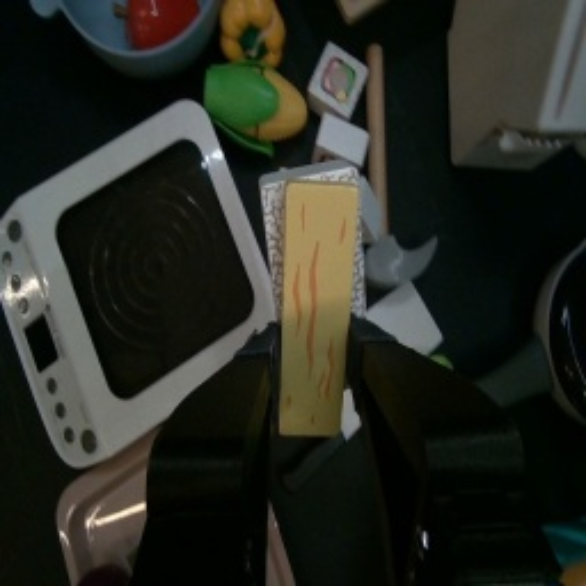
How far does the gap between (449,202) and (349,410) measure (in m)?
0.166

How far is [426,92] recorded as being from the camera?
0.333 m

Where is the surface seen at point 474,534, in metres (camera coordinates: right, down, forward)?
(0.034, 0.034, 0.066)

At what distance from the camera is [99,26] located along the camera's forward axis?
1.021 ft

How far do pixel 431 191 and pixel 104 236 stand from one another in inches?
10.78

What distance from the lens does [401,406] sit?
84 mm

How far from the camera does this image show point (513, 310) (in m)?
0.312

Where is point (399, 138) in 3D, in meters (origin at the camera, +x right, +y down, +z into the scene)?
(0.095, -0.104, 0.325)

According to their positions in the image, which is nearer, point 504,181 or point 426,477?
point 426,477

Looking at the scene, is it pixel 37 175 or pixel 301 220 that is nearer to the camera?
pixel 301 220

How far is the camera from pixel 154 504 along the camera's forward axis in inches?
2.77

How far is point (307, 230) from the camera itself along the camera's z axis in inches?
4.72

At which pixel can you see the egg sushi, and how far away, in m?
(319, 305), 0.125 m

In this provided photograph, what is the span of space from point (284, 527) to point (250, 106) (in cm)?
24.9

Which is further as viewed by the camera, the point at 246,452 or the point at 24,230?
the point at 24,230

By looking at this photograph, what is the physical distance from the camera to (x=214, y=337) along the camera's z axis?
26.8 cm

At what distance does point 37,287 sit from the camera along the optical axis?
259mm

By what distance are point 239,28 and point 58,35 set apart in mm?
170

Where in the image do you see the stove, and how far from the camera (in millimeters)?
(133,271), 270 millimeters
